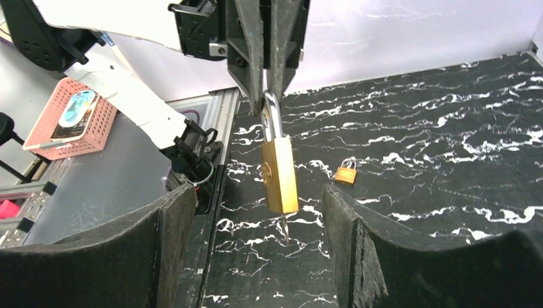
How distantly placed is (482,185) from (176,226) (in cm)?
53.5

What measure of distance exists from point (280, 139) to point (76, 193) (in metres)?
0.788

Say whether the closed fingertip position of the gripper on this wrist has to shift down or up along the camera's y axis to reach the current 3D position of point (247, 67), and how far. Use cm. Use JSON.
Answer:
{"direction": "up", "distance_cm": 8.6}

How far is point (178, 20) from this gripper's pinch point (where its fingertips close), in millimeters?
243

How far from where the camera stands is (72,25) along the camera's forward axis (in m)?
0.344

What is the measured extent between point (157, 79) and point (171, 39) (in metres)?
0.550

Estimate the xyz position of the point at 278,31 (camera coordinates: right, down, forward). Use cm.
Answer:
(0.4, -8.0, 17.8)

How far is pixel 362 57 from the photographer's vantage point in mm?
719

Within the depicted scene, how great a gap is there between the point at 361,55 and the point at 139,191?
654 mm

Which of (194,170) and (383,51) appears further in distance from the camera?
(383,51)

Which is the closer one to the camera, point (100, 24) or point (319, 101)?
point (100, 24)

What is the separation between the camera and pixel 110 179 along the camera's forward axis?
0.726 metres

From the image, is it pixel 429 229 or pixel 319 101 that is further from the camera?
pixel 319 101

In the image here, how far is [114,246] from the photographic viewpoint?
0.071m

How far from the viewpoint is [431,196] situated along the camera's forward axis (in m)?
0.482

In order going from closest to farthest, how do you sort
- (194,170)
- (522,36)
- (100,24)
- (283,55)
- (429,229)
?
(283,55), (100,24), (429,229), (194,170), (522,36)

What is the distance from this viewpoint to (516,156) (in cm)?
48.7

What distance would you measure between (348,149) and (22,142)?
201.8 centimetres

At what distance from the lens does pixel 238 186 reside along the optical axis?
1.976ft

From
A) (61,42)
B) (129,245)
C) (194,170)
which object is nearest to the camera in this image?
(129,245)

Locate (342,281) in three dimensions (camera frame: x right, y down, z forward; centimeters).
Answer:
(2.7, 4.8, 10.7)

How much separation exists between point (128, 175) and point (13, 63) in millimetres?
2133

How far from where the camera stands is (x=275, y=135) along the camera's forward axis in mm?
156

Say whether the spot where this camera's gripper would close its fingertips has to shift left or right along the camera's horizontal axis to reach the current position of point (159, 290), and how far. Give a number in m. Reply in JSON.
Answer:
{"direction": "left", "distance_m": 0.033}

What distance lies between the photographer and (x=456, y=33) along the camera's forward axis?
0.656m

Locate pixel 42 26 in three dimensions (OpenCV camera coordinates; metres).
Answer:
(-0.289, -0.163, 0.346)

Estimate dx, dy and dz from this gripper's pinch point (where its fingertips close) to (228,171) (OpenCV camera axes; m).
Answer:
(-0.092, 0.015, 0.488)
